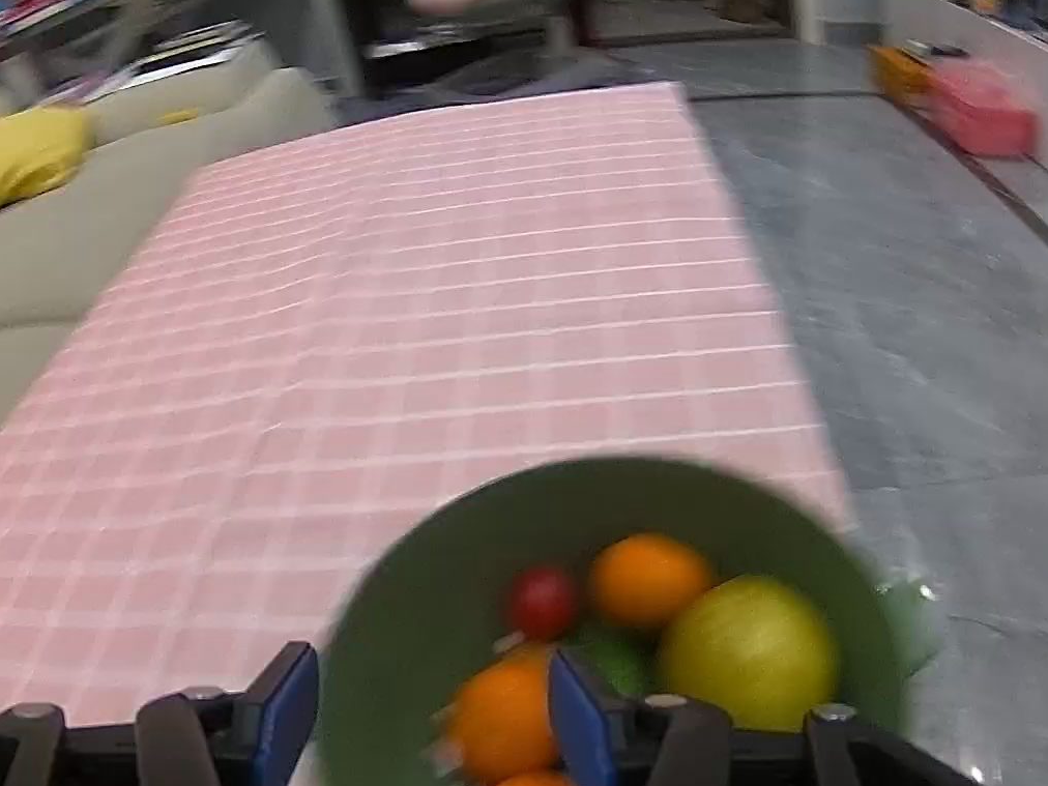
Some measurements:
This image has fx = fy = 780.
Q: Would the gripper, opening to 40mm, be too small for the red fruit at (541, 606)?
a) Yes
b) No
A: b
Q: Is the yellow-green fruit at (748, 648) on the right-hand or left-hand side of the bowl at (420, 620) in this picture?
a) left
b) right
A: b
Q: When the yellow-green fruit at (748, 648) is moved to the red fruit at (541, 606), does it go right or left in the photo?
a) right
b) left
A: b
